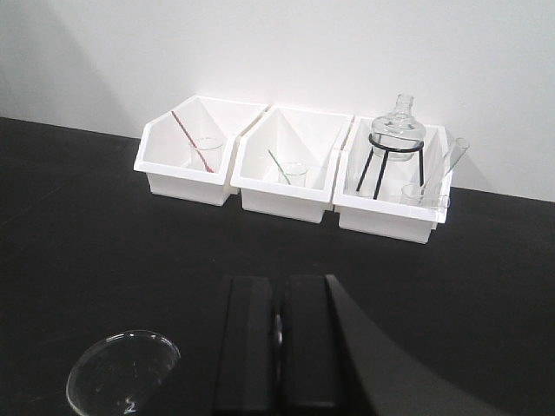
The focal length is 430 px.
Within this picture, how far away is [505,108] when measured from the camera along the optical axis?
0.706 meters

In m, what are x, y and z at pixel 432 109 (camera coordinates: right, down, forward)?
(0.269, -0.170, 0.738)

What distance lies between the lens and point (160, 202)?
27.44 inches

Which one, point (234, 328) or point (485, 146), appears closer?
point (234, 328)

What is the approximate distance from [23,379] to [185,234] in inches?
10.56

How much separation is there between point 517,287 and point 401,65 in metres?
0.388

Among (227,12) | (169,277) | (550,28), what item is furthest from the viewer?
(227,12)

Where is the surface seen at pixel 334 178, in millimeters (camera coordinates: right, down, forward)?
(85, -44, 627)

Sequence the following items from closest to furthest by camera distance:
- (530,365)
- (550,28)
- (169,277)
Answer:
1. (530,365)
2. (169,277)
3. (550,28)

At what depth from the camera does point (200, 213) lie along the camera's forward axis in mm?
675

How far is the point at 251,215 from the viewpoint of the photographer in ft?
2.220

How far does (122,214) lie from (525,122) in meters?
0.669

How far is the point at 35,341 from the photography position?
0.449 metres

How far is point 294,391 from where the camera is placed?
3.05 inches

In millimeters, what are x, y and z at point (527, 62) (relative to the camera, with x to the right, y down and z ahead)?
(389, -227, 662)

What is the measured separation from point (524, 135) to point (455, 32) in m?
0.210

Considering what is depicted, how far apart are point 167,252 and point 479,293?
408 millimetres

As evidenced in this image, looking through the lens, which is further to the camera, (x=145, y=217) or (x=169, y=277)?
(x=145, y=217)

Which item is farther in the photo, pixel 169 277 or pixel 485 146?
pixel 485 146

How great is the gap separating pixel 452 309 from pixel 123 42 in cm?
73.5

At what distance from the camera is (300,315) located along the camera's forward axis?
0.326 ft

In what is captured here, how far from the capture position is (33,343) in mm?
447

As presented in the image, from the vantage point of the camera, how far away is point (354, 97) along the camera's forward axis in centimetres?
76.2
